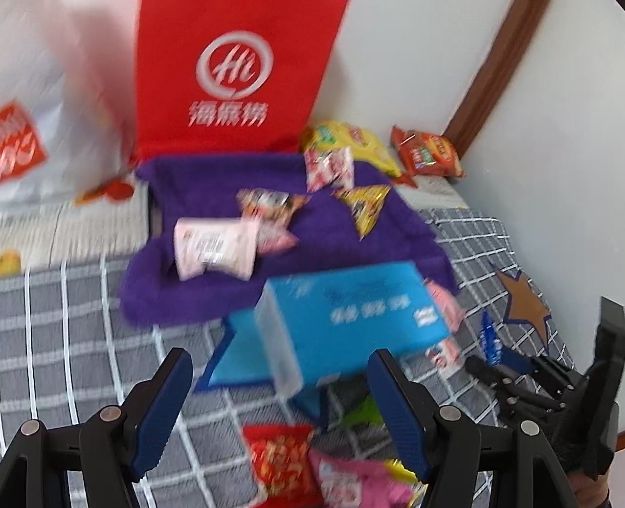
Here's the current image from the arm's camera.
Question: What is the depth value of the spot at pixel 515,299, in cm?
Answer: 41.2 cm

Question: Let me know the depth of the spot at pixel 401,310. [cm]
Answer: 24.6 cm

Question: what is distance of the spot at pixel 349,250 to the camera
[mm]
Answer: 352 mm

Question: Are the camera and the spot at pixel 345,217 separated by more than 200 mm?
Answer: yes

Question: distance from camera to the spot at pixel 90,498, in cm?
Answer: 3.3 cm

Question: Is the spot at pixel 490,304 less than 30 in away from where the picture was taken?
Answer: yes

